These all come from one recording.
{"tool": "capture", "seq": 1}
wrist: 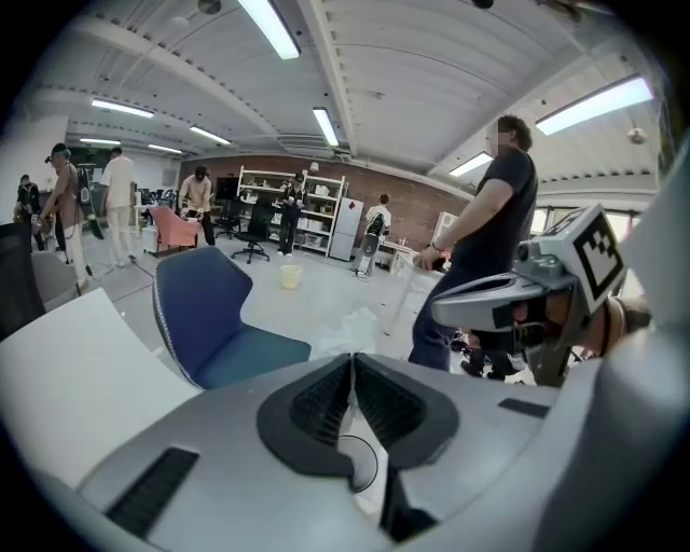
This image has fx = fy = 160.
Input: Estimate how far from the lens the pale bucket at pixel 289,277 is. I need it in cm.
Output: 199 centimetres
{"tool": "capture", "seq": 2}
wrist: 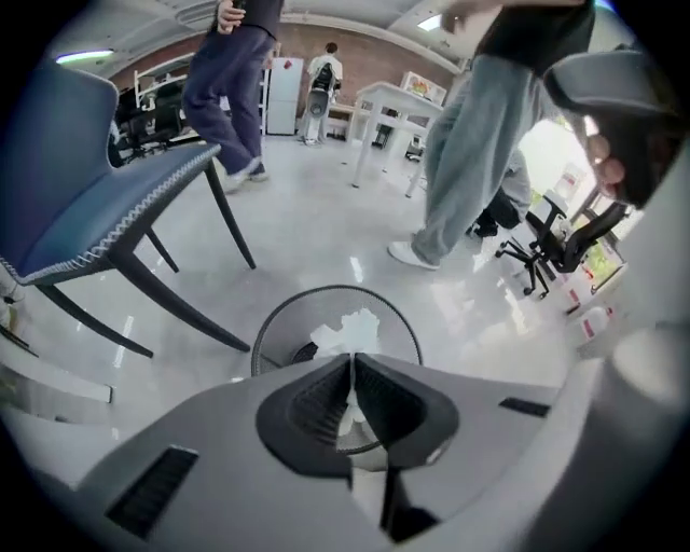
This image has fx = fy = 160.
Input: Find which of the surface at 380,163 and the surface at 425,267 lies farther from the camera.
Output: The surface at 380,163
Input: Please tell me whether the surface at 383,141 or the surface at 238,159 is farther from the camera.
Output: The surface at 383,141
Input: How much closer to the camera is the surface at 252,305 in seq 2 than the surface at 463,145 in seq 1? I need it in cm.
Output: 134 centimetres
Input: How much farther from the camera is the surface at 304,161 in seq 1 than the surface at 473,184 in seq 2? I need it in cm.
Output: 337 centimetres
